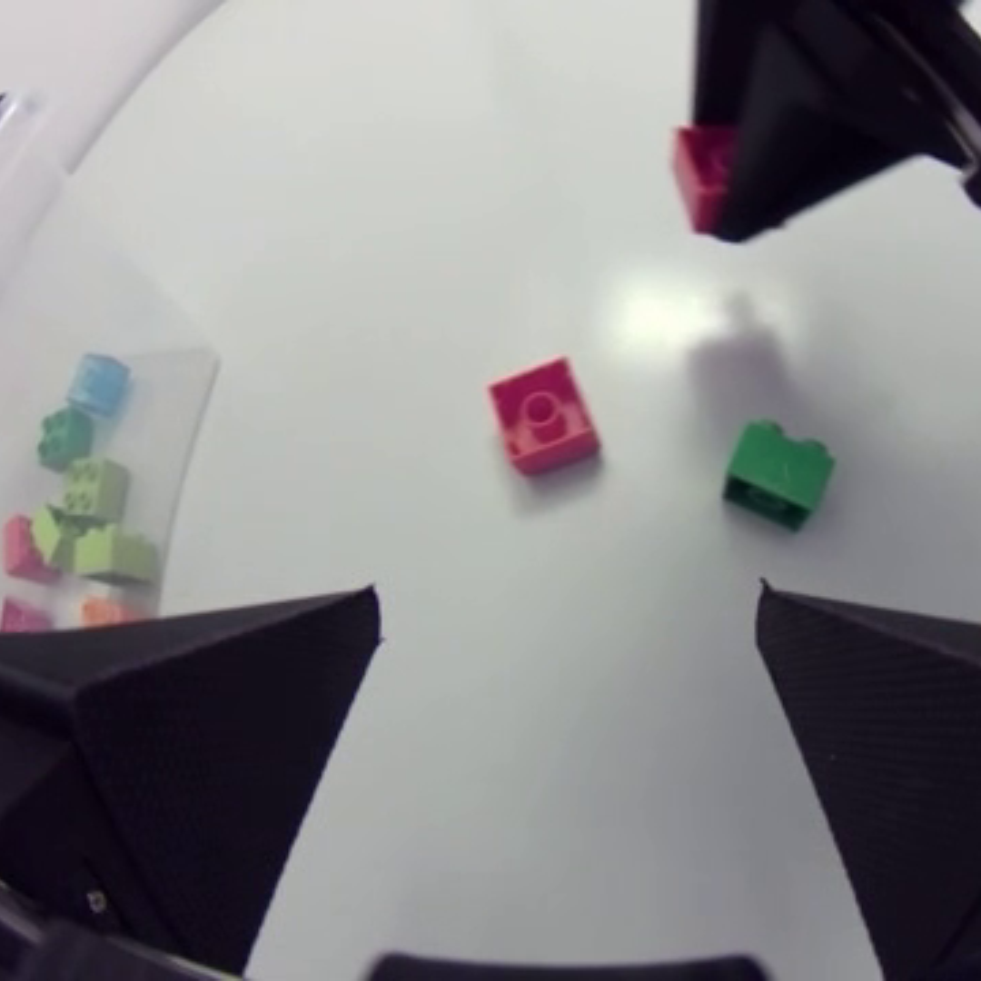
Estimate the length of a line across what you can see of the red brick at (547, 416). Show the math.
True span: about 3.3 cm
Opposite edges: (499, 435), (583, 403)
Span in the image = sqrt((583 - 499)^2 + (435 - 403)^2) = 90 px
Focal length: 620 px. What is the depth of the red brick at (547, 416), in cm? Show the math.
Distance = focal length * true span / span in the image = 620 * 3.3 / 90 = 22.7 cm
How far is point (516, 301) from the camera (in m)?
0.263
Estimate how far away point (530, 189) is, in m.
0.286
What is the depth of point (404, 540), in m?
0.234
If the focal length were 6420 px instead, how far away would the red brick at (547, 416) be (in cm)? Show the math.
Distance = focal length * true span / span in the image = 6420 * 3.3 / 90 = 235.4 cm
